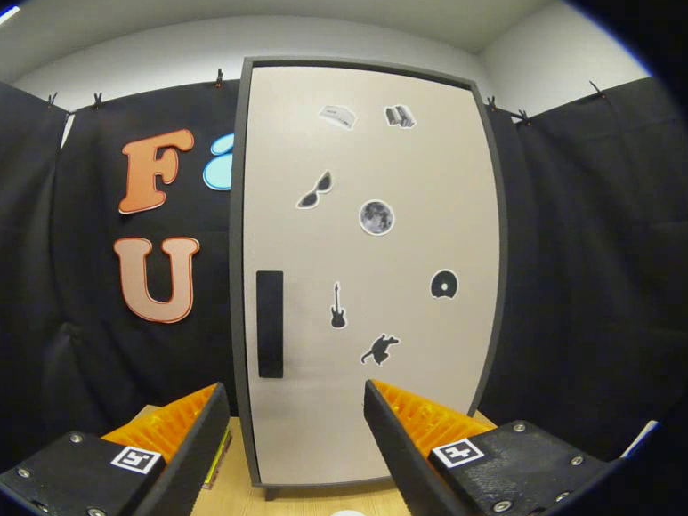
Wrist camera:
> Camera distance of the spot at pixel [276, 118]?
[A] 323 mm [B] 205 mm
A
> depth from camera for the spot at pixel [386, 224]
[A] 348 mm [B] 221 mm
A
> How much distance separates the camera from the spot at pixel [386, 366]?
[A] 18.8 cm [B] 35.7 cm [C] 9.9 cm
B
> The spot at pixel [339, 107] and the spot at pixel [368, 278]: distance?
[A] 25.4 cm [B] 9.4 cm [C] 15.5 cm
A
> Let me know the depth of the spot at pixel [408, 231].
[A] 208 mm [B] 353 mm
B
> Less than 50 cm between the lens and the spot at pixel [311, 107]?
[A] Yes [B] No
A
